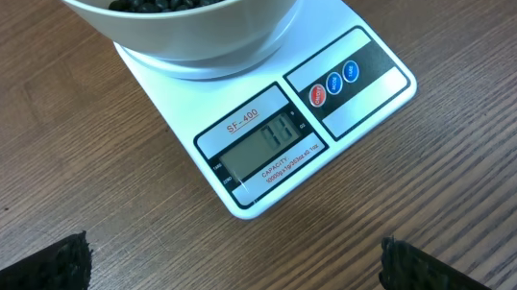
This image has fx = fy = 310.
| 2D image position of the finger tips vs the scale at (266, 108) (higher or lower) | Lower. |
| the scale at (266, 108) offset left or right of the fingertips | Right: 15mm. |
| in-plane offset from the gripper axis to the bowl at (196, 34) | Left: 21mm, up: 54mm. |
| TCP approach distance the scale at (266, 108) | 121mm. |
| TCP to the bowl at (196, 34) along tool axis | 82mm. |
